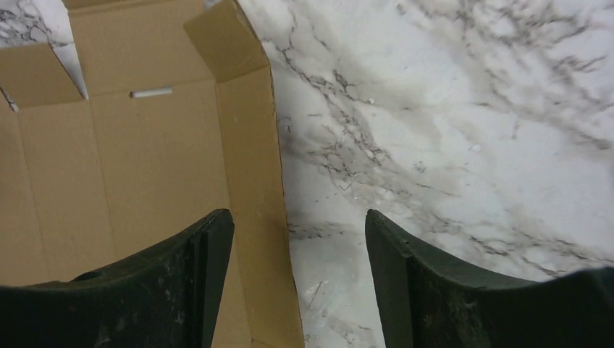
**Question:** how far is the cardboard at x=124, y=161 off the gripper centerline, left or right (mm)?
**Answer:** 121 mm to the left

